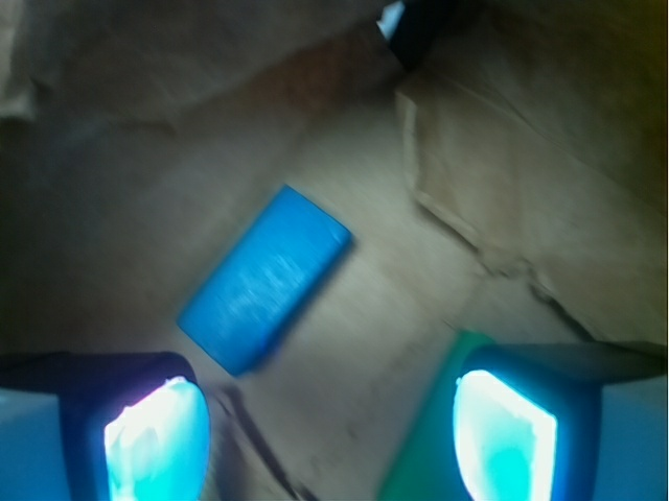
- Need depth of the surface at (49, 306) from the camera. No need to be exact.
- around 101mm
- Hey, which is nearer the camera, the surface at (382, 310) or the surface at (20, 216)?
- the surface at (20, 216)
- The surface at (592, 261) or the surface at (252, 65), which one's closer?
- the surface at (252, 65)
